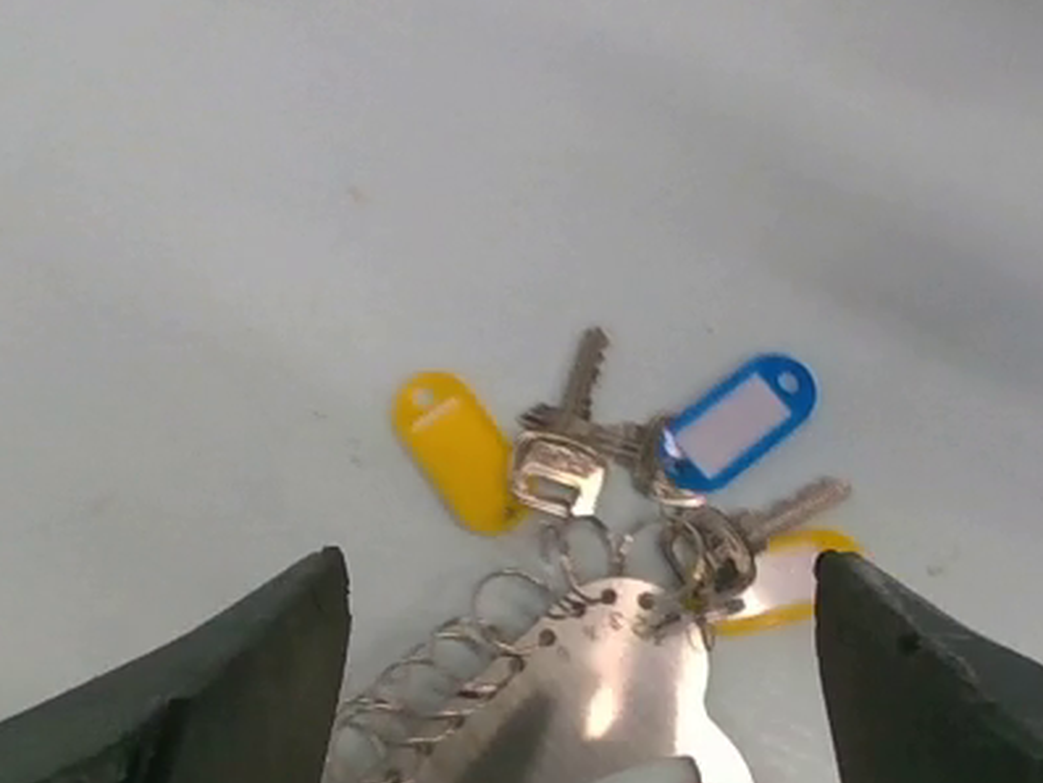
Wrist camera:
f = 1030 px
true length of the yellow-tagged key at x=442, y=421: 5cm
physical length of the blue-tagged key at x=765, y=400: 5cm
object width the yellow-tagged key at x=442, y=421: 2cm
